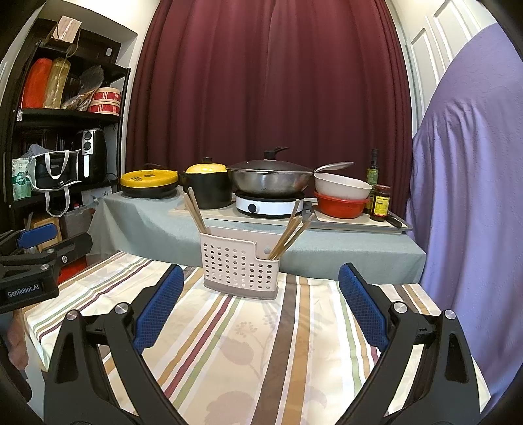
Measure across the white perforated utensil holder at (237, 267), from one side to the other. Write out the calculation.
Actual size: about 15.8 cm
Edge pixels: (235, 295), (242, 230)
Apparent size = sqrt((242 - 235)^2 + (295 - 230)^2) = 65 px
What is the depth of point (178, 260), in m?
0.65
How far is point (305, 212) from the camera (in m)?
0.72
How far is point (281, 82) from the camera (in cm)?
91.3
